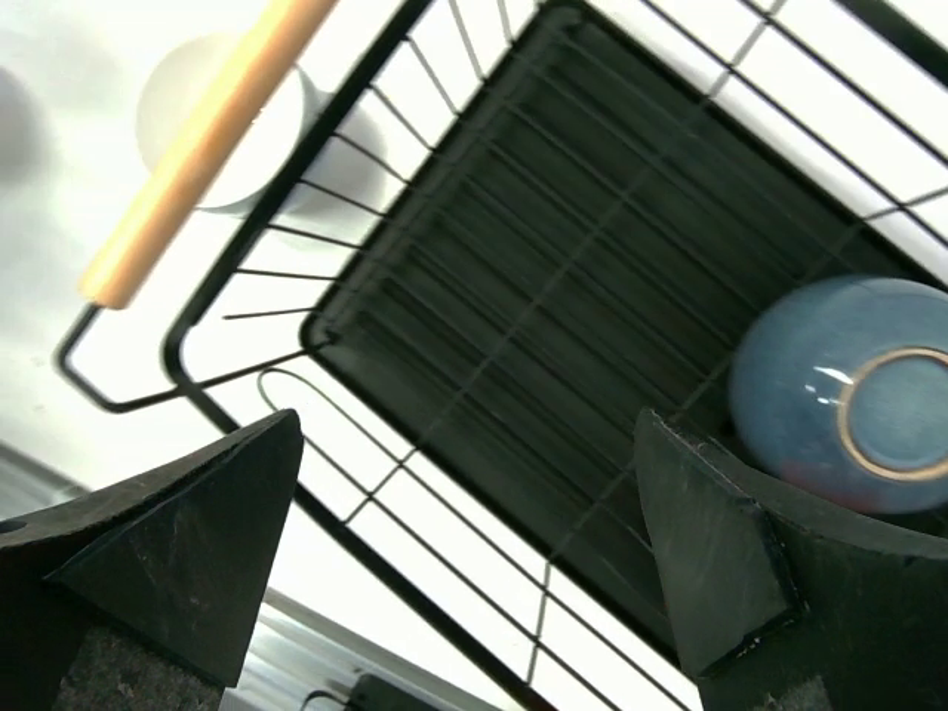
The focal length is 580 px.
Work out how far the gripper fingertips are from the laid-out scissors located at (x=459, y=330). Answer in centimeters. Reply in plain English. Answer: I can't tell, because I don't see any laid-out scissors.
